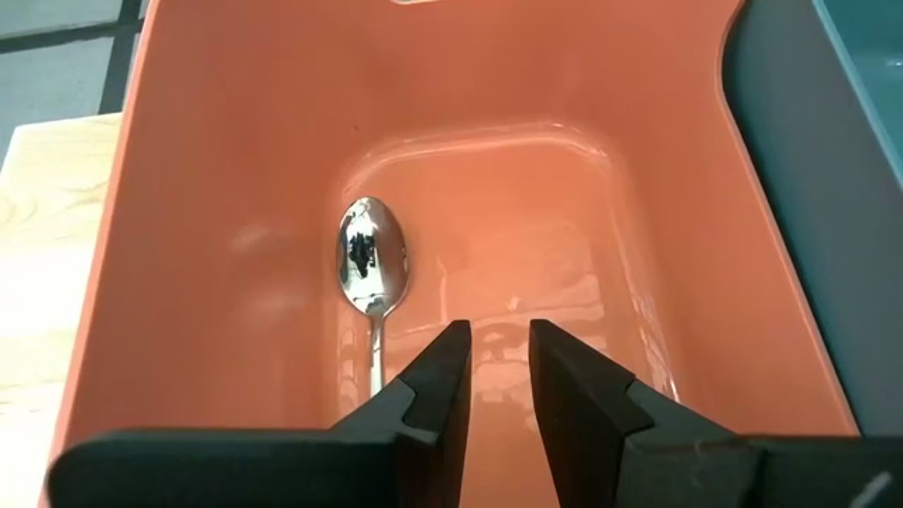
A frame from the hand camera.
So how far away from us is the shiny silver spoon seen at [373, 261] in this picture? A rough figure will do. It's roughly 20 centimetres from the lens.
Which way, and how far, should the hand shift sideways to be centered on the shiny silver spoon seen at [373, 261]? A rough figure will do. That's 5 centimetres to the left.
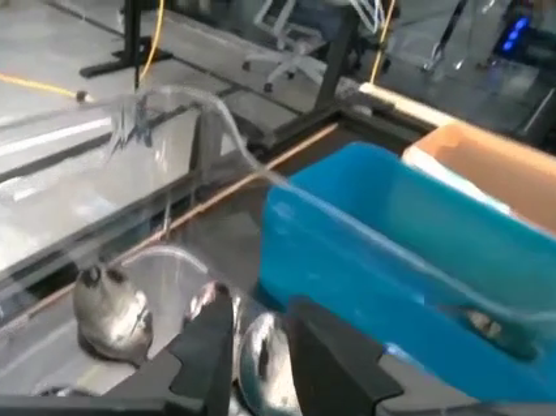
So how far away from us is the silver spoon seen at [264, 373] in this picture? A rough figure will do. It's roughly 21 centimetres from the lens.
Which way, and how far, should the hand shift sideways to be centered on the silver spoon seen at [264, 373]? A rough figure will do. That's 1 centimetre to the right.
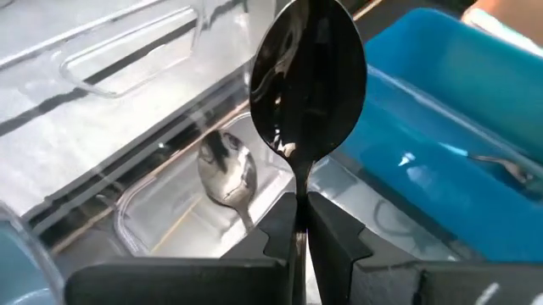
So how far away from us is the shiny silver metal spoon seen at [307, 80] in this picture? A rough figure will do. It's roughly 10 centimetres from the lens.
